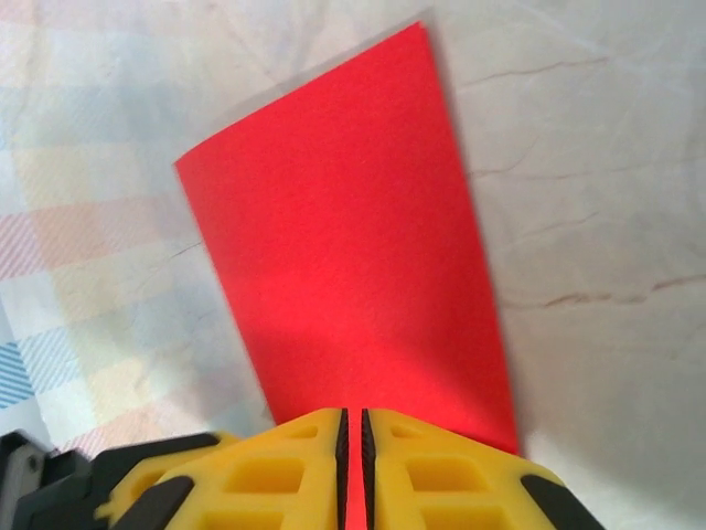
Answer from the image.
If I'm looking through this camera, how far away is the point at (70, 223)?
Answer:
Around 271 millimeters.
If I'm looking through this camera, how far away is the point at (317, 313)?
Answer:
Around 125 millimeters.
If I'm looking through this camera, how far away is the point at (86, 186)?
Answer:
Around 233 millimeters.
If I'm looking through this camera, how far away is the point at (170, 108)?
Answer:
Around 154 millimeters.
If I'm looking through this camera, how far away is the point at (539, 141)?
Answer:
Around 75 millimeters.
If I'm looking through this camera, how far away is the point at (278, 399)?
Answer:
Around 154 millimeters.
